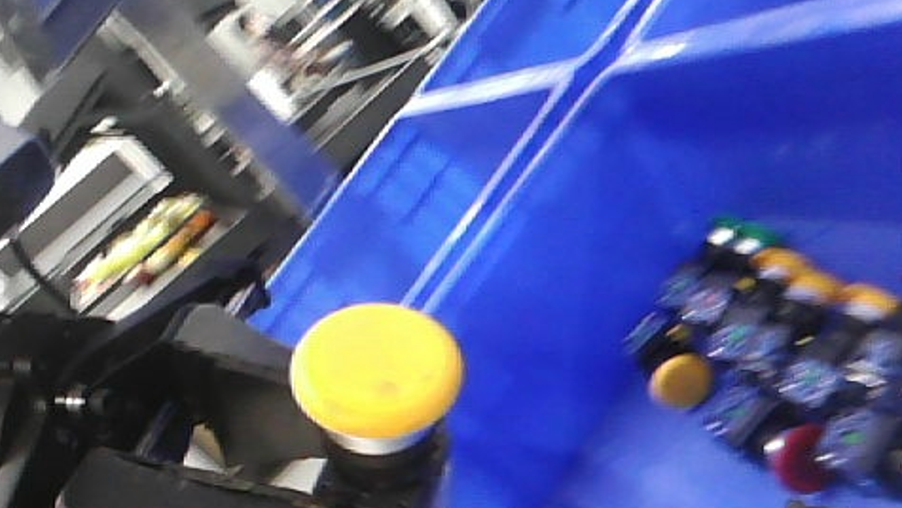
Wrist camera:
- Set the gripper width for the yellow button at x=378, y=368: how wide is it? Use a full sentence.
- The true width of the yellow button at x=378, y=368 is 3.9 cm.
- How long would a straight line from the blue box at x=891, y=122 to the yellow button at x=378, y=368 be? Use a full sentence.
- A straight line from the blue box at x=891, y=122 to the yellow button at x=378, y=368 would be 38.2 cm long.
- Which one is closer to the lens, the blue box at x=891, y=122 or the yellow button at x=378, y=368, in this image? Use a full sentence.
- Weighing the blue box at x=891, y=122 against the yellow button at x=378, y=368 for camera distance, the nearer is the yellow button.
